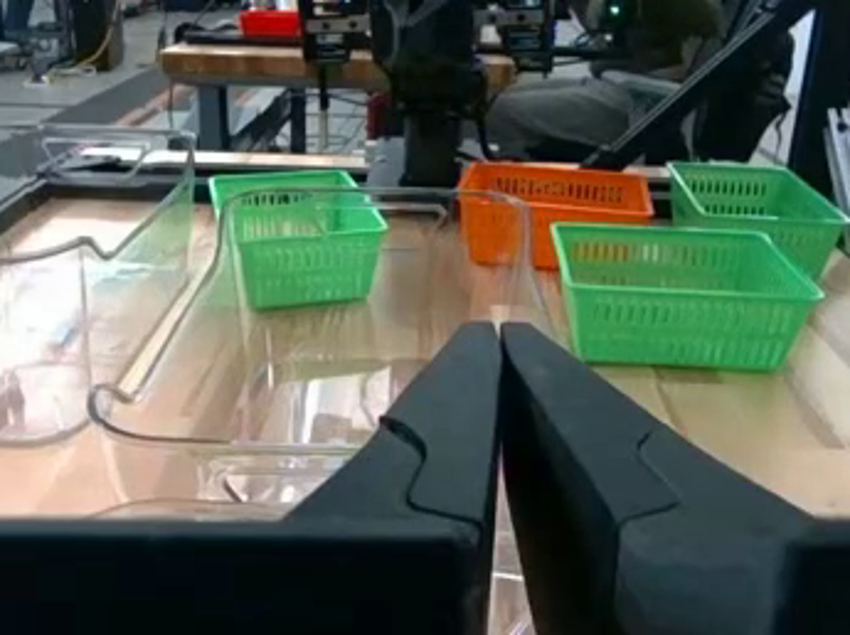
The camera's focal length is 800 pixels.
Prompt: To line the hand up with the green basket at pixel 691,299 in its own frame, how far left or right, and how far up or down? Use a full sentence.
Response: Aligning the claw with the green basket at pixel 691,299 in the gripper frame takes 14.3 cm right and 15.3 cm down.

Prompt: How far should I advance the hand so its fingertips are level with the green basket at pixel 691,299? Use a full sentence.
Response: Ignoring sideways offset, the green basket at pixel 691,299 is ahead of the fingertips along the gripper's pointing direction by 34.4 cm.

